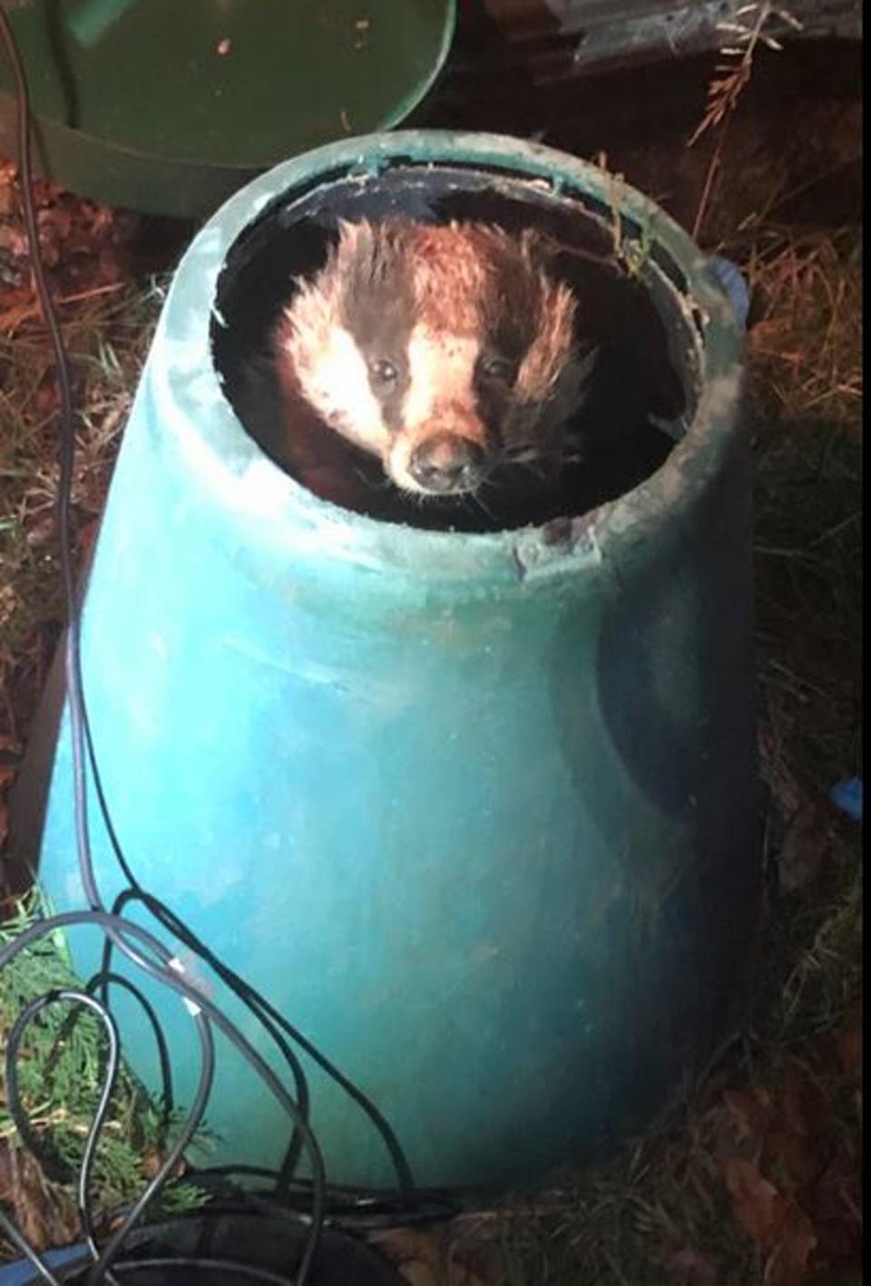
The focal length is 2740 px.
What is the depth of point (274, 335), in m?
2.397
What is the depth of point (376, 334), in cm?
239.8
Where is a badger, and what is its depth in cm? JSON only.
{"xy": [430, 357], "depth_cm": 236.2}
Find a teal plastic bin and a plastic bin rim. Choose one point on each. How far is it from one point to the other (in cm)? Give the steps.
Teal plastic bin: at (425, 725), depth ≈ 208.8 cm
Plastic bin rim: at (412, 547), depth ≈ 201.2 cm
Gap in the image plane ≈ 13.4 cm
Depth gap = 208.8 − 201.2 = 7.6 cm
Straight-line distance = √(gap in the image plane² + depth gap²) = √(13.4² + 7.6²) = 15.4 cm
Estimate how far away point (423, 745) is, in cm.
210.2
